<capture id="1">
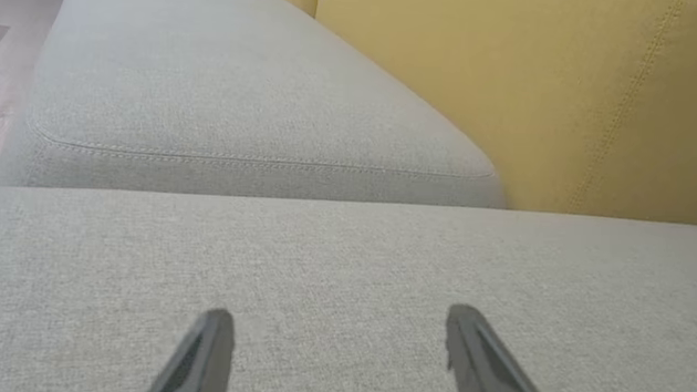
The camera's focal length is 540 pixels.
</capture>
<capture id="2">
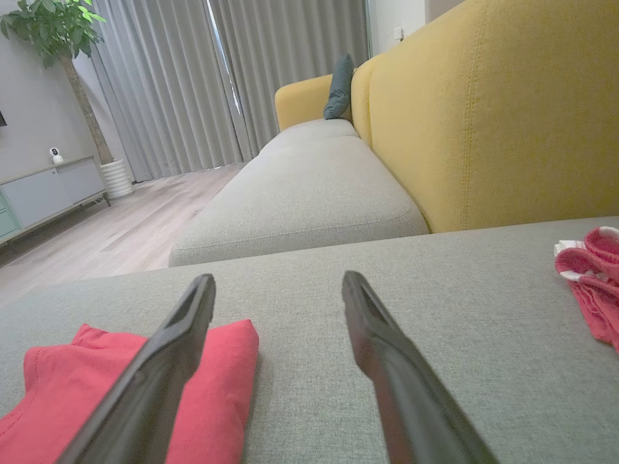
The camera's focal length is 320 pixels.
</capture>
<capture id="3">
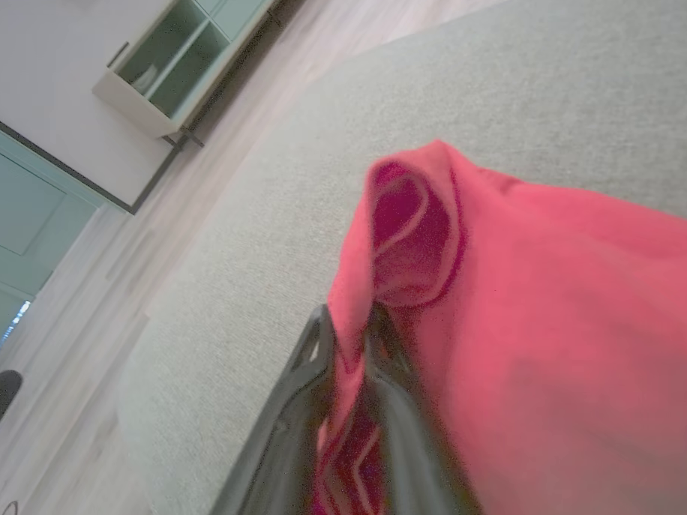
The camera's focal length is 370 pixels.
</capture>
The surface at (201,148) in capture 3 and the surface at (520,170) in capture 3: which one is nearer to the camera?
surface at (520,170) in capture 3
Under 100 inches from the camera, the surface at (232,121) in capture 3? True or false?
true
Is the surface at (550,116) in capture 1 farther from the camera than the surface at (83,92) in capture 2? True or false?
false
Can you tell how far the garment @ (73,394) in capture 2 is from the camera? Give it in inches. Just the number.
8.1
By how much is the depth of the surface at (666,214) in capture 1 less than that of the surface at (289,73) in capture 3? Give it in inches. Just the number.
51.6
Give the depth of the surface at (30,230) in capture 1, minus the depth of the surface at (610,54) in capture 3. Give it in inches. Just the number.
3.2
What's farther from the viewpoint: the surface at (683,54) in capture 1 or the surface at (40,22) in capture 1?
surface at (40,22) in capture 1
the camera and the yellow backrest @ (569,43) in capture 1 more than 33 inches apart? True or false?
false
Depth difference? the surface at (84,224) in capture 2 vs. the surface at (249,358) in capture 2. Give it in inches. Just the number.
87.4
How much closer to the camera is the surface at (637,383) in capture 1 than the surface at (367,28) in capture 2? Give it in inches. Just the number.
119.3
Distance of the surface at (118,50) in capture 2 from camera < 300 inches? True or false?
true
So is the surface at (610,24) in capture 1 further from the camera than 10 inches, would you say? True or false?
true
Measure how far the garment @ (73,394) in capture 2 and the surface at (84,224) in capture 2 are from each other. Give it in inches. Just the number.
110.5
